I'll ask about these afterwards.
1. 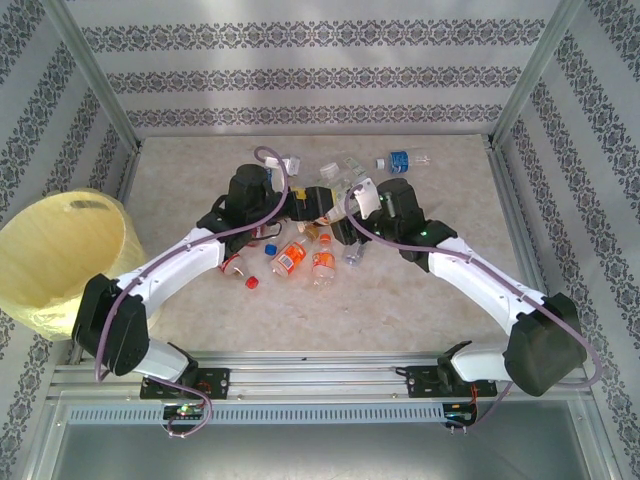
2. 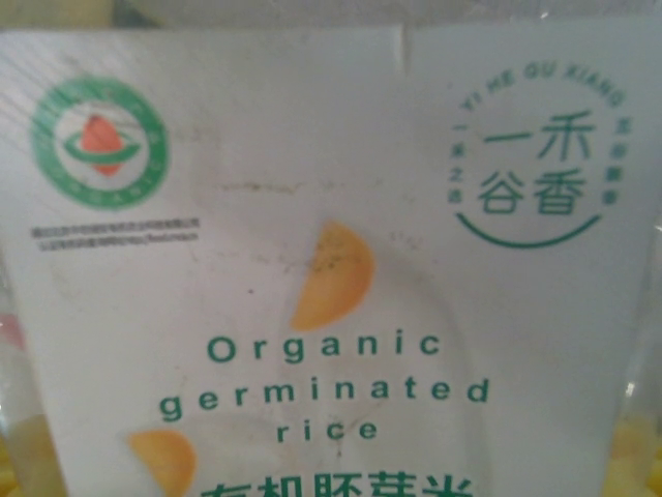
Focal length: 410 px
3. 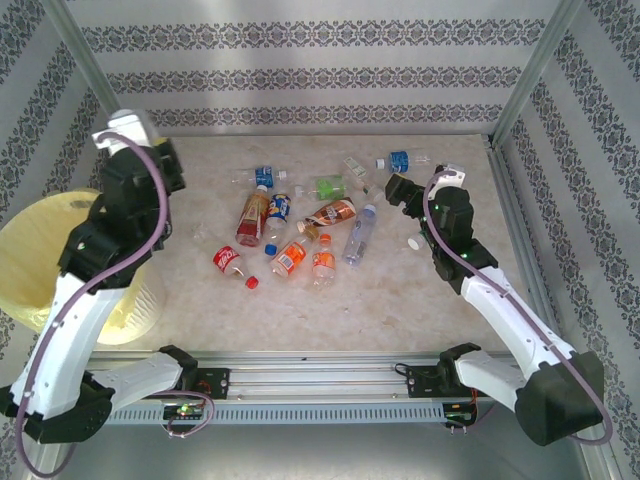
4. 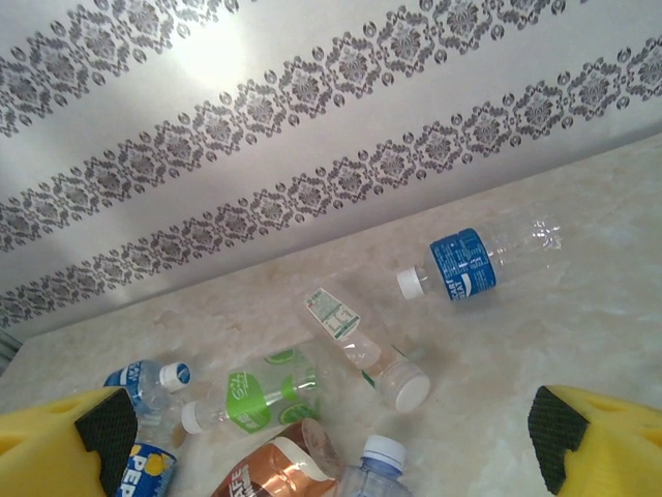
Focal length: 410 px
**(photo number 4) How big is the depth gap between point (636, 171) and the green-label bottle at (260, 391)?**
6.3 centimeters.

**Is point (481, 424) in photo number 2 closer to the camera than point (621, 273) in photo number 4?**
Yes.

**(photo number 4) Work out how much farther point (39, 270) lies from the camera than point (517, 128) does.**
17.9 centimeters.

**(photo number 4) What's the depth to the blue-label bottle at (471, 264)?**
37.6 centimeters.

